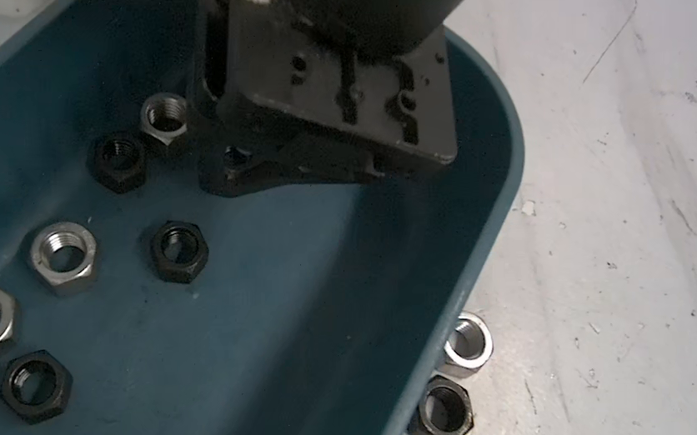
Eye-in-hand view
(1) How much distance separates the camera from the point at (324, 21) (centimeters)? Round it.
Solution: 14 centimeters
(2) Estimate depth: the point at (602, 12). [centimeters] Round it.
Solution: 38 centimeters
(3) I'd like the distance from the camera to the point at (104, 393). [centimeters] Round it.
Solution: 18 centimeters
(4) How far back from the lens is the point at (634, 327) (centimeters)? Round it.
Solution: 28 centimeters
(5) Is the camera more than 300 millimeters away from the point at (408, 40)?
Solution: no
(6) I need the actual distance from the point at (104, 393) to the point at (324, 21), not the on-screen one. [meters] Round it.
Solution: 0.14 meters
